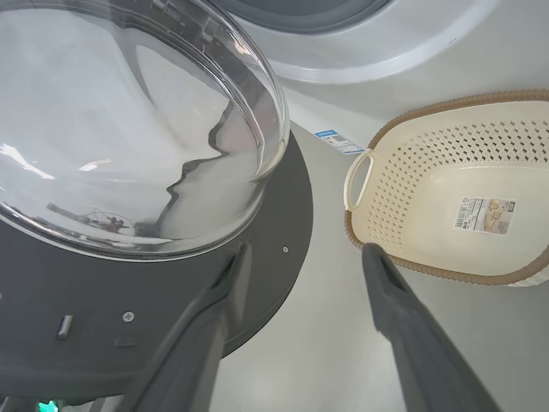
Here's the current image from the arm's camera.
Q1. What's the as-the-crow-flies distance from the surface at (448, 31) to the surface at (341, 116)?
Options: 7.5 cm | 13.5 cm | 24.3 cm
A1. 24.3 cm

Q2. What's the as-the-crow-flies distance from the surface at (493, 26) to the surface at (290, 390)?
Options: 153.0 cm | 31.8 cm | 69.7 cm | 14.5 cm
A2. 69.7 cm

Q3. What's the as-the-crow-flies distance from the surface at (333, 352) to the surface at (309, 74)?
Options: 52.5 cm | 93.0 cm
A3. 52.5 cm

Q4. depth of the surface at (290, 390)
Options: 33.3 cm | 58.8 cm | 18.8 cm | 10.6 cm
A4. 58.8 cm

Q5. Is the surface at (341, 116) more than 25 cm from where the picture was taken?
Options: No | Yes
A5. Yes

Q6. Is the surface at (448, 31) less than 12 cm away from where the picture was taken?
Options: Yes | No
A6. No

